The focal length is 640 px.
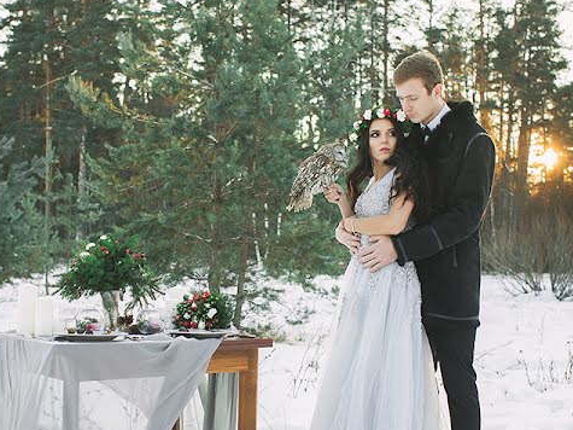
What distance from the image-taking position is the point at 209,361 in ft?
9.15

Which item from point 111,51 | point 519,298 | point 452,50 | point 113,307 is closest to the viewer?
point 113,307

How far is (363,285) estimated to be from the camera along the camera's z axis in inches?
124

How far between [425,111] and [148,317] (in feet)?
5.42

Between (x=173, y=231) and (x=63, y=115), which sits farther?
(x=63, y=115)

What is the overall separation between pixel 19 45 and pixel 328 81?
1473 centimetres

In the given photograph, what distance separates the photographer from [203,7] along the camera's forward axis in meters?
7.17

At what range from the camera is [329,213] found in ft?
26.0

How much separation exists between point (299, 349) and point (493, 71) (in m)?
18.8

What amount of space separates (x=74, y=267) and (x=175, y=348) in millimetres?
581

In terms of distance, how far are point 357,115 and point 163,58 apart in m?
2.27

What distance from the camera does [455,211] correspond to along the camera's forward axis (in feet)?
9.68

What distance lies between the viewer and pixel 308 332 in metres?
8.91

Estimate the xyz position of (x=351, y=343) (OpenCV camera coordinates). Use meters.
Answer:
(0.31, 0.62, 3.10)

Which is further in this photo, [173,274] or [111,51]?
[111,51]

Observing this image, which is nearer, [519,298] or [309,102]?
[309,102]

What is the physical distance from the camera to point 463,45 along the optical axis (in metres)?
22.9

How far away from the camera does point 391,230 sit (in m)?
3.03

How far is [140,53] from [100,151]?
13.2 meters

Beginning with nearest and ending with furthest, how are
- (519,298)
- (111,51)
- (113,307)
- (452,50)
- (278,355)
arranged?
(113,307) → (278,355) → (519,298) → (111,51) → (452,50)

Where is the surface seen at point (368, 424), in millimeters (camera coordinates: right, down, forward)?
(370, 951, 2927)

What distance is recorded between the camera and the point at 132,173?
7.48m

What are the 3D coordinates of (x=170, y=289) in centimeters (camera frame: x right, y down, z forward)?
(-143, 92, 783)
